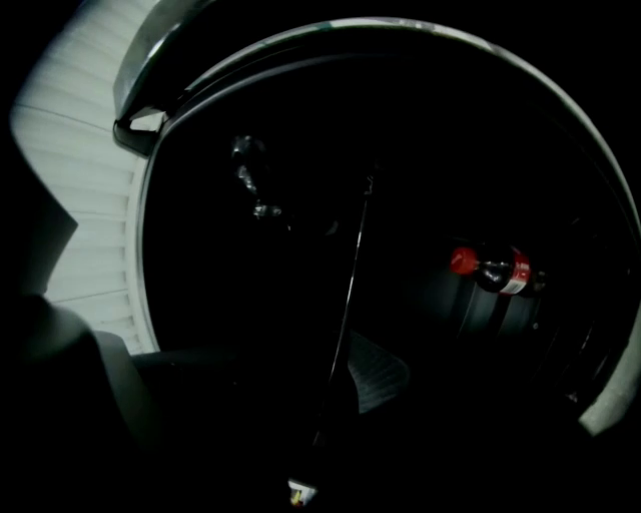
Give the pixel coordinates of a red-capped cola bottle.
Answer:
(496, 268)

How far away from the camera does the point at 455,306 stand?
0.260 m

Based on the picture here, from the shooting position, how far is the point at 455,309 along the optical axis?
0.260 m
